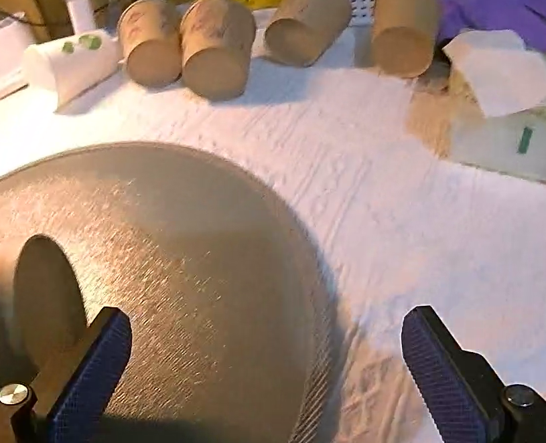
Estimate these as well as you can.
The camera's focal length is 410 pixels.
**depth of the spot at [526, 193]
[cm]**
21.6 centimetres

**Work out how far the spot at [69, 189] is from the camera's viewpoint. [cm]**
25.8 centimetres

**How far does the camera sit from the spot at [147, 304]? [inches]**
7.5 inches

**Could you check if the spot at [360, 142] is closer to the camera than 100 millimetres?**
no

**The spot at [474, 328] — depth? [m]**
0.165 metres

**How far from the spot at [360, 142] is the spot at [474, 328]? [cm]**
14.7 centimetres

